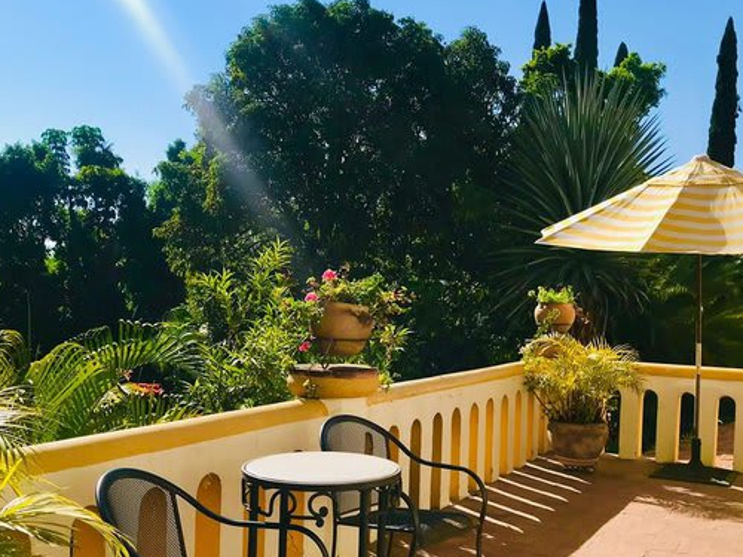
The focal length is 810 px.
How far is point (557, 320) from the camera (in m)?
6.734
